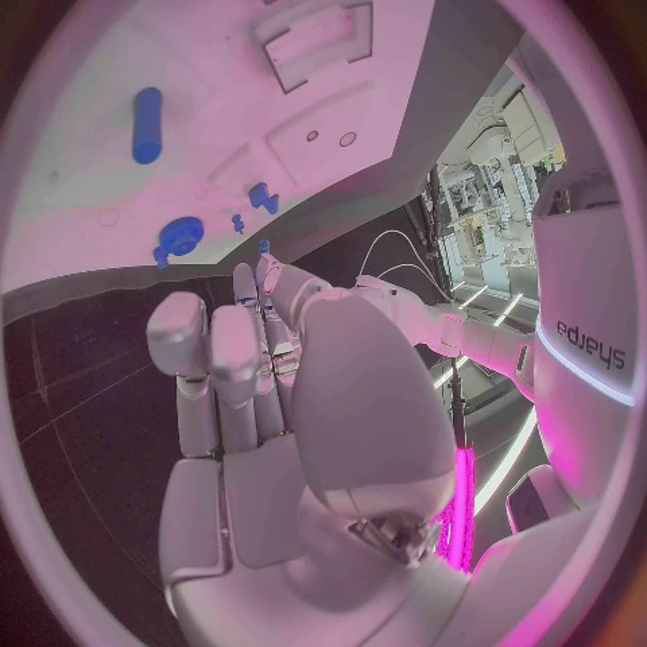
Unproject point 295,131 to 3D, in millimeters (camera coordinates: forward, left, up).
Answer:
(141, 21, 151)

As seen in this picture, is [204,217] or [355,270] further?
[355,270]

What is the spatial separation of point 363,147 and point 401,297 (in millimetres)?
222

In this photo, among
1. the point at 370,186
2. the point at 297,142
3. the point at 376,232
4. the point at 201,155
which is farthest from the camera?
the point at 376,232

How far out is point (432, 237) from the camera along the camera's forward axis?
0.621m

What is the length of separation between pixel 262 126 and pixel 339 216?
15.20 inches

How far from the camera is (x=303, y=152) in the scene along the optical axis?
176mm

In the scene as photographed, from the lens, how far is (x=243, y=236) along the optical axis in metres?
0.323

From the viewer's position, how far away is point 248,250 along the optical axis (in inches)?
16.19

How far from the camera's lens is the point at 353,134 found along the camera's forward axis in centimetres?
17.4

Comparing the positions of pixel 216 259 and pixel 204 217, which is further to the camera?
pixel 216 259

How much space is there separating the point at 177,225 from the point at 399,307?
369 millimetres

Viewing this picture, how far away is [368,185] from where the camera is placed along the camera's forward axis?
34.5 cm

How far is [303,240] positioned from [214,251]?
306 millimetres

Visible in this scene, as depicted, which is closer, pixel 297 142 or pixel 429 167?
pixel 297 142

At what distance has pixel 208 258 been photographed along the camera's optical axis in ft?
1.058

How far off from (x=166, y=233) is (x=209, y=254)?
0.484ft

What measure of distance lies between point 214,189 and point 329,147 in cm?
14.1

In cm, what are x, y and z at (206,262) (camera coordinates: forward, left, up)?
(33.6, 23.4, 10.3)

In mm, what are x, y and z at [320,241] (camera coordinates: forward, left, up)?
(667, -10, 246)

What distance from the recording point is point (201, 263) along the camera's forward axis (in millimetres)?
327

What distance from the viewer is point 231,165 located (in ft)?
0.478

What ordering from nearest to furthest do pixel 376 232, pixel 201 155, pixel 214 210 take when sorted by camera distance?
1. pixel 201 155
2. pixel 214 210
3. pixel 376 232
